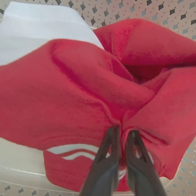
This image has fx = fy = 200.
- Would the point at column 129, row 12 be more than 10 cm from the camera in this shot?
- yes
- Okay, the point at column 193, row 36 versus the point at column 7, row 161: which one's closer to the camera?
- the point at column 193, row 36
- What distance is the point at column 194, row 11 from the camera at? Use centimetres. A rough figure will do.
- about 16 cm
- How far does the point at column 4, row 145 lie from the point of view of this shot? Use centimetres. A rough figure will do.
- about 22 cm
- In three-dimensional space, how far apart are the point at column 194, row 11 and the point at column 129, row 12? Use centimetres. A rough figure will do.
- about 6 cm
